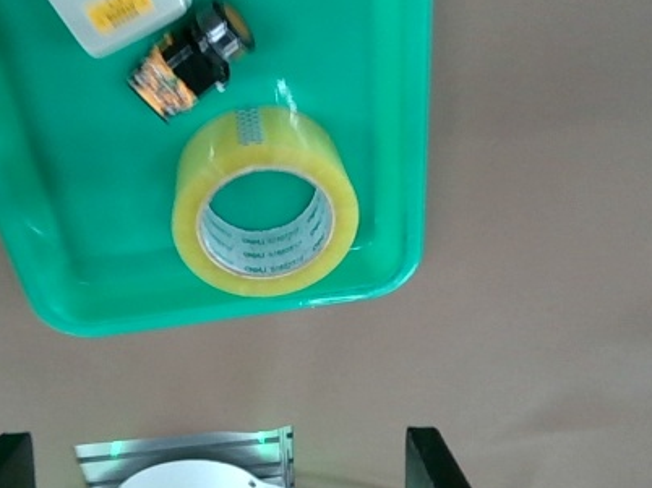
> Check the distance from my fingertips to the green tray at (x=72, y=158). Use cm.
26.7cm
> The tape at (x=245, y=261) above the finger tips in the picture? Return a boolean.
true
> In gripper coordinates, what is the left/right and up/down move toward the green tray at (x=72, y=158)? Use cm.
left 10.9cm; up 7.1cm
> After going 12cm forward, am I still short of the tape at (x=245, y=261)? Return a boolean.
true
